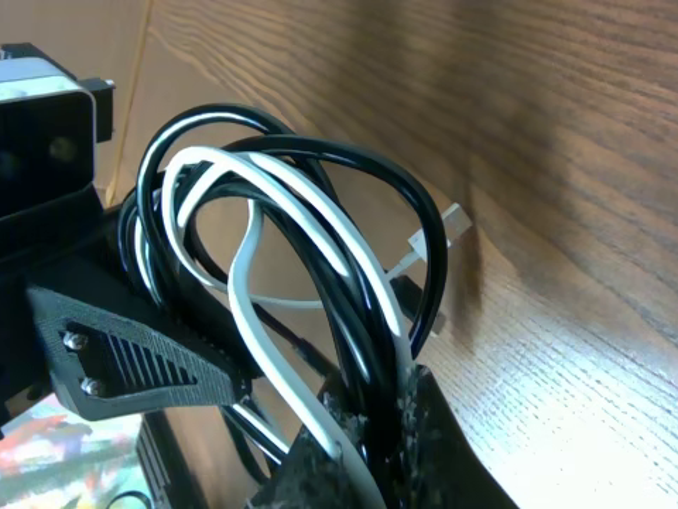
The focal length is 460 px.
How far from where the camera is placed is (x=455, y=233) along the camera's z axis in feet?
0.81

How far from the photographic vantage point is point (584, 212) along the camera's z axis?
7.63 inches

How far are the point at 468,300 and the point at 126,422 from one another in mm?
1048

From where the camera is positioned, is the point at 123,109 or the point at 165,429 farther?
the point at 123,109

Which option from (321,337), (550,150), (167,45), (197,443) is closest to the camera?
(550,150)

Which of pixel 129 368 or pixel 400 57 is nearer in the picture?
pixel 129 368

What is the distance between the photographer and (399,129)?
282 mm

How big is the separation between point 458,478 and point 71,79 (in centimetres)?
16.6

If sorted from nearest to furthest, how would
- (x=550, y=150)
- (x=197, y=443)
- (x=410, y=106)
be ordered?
(x=550, y=150)
(x=410, y=106)
(x=197, y=443)

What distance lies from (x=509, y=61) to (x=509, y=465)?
200 millimetres

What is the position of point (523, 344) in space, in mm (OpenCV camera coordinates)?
(88, 43, 214)

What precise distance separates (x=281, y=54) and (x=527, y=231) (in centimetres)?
27.4

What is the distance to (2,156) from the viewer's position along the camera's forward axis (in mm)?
144

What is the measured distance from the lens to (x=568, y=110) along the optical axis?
200 millimetres

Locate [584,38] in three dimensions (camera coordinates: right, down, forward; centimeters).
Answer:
(10.9, -9.6, 19.5)

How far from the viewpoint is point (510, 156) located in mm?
222

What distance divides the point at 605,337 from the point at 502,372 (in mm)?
53

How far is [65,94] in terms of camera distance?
149 millimetres

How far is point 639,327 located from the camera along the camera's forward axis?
17.6 cm

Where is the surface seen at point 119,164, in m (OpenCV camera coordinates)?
(-0.350, -0.144, 0.752)

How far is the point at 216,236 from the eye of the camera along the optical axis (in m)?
0.47

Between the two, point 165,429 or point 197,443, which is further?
point 165,429

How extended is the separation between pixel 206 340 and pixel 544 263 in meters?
0.15
